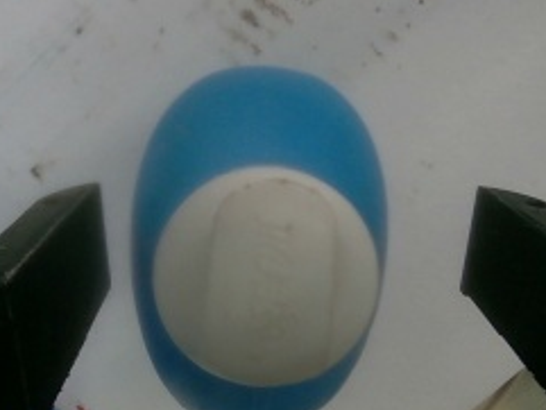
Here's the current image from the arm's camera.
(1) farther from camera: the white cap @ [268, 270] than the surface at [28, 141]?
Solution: No.
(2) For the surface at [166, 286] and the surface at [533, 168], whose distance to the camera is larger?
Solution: The surface at [533, 168].
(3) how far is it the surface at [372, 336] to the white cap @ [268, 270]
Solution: About 8.9 in.
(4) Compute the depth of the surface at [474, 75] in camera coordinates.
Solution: About 10.1 in.
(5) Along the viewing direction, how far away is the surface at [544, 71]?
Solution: About 10.2 in.
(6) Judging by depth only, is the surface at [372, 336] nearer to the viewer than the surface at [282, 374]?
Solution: No.
